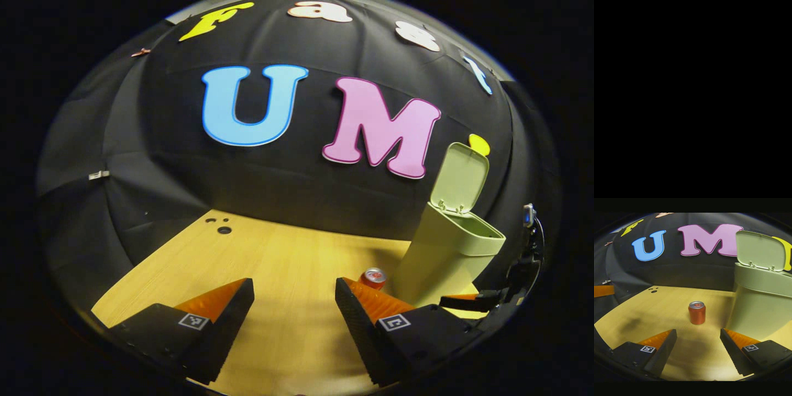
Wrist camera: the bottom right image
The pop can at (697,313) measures 6.1 cm across.
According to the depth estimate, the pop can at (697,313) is 28.8 cm from the camera.
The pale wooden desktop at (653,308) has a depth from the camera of 44.5 cm.
